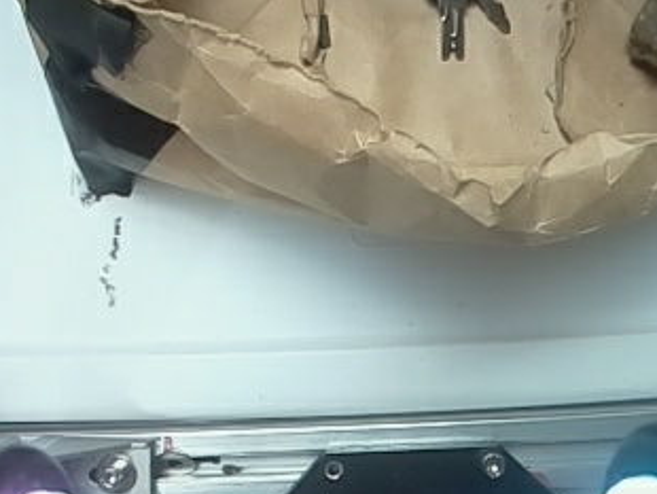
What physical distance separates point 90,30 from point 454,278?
174mm

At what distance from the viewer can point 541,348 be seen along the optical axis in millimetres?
283

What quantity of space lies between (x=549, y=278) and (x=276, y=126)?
16.2cm

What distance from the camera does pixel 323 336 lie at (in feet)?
0.939

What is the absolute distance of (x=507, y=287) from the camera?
28.5 centimetres

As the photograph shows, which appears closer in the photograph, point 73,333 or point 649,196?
point 649,196

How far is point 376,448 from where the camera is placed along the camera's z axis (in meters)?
0.281

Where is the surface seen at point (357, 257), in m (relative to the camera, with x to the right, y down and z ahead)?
(0.012, 0.004, 0.288)

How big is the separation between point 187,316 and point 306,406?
61mm

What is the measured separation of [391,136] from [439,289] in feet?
0.448

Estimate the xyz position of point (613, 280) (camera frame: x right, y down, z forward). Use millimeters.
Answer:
(116, 14, 284)

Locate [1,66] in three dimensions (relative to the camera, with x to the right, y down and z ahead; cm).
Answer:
(-14.3, -7.9, 29.9)

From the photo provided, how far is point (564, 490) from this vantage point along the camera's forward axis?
27.6 cm

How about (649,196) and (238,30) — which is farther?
(238,30)

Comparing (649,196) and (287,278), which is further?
(287,278)

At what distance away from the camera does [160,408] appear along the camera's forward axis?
286mm

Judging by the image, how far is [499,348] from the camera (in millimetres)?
283

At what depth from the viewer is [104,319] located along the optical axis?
291 millimetres

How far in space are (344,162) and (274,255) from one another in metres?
0.129

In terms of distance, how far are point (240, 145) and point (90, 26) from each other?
0.046m

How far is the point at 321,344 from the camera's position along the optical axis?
0.286 m
